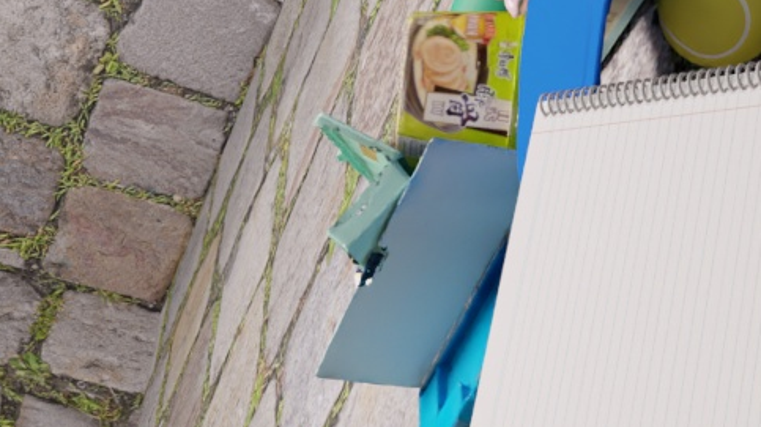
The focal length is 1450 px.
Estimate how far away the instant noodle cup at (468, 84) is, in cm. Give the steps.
Endpoints: (416, 12), (416, 159)
Real span ≈ 10.8 cm
Apparent span = 159 − 12 = 147 px
Depth = focal length × real span / apparent span = 1450 × 10.8 / 147 = 106.5 cm
